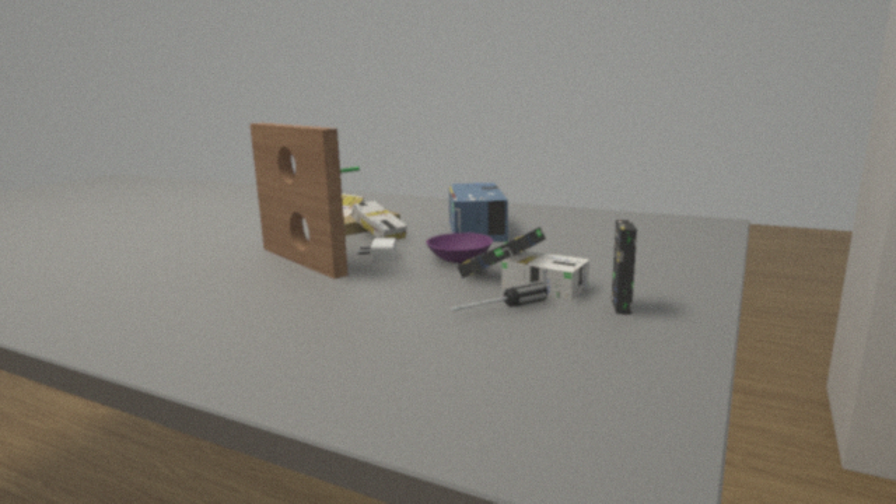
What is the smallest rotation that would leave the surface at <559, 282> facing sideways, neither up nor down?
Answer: 0 deg
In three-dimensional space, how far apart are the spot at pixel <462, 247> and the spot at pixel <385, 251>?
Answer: 10.9 centimeters
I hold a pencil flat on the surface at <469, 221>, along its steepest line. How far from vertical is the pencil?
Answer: 0 deg
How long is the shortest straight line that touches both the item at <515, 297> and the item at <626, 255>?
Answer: 6.7 centimeters
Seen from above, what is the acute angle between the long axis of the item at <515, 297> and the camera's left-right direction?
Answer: 26 deg
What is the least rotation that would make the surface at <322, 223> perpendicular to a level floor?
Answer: 0 deg
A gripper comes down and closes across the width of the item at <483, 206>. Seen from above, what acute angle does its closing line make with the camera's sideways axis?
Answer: 2 deg
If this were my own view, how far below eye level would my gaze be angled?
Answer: 16 deg
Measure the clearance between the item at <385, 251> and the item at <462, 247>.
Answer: 4.3 centimeters
